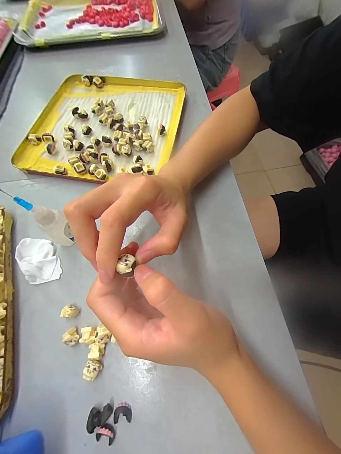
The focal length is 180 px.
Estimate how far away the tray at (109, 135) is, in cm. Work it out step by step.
Edge pixels: (28, 130), (175, 142)
Real size ≈ 25.1 cm
Apparent size = √((175 − 28)² + (142 − 130)²) = 147 px
Distance = focal length × real size / apparent size = 180 × 25.1 / 147 = 30.7 cm
